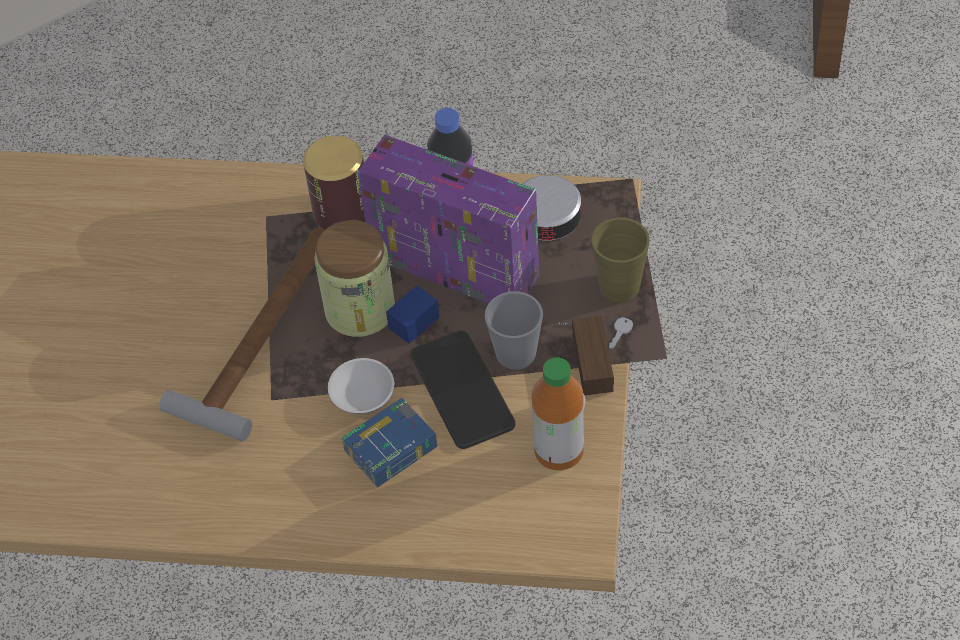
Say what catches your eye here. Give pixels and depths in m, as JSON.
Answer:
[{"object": "block", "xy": [592, 355], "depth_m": 2.135}, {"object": "phone", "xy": [462, 389], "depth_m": 2.144}]

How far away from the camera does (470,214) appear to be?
6.893 ft

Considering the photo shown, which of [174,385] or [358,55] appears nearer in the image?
[174,385]

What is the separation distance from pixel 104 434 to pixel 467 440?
0.43 metres

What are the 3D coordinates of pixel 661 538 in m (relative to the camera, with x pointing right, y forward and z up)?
(0.296, 2.967, -0.356)

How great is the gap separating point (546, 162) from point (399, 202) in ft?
4.39

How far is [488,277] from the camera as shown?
2183 mm

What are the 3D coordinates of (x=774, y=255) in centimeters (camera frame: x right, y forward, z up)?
(53.5, 330.3, 11.7)

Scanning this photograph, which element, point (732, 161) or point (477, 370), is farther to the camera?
point (732, 161)

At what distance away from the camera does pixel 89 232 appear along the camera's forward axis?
232.8cm

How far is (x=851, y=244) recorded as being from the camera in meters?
3.31

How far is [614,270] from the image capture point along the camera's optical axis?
215.5 centimetres

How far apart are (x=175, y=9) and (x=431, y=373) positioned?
184.4cm

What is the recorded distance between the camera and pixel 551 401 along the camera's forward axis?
1.98 metres

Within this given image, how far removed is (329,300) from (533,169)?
53.14 inches

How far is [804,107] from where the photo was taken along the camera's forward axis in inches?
138.36

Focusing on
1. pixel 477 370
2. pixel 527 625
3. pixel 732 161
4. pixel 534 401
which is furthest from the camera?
pixel 732 161

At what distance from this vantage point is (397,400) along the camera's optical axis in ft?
6.93
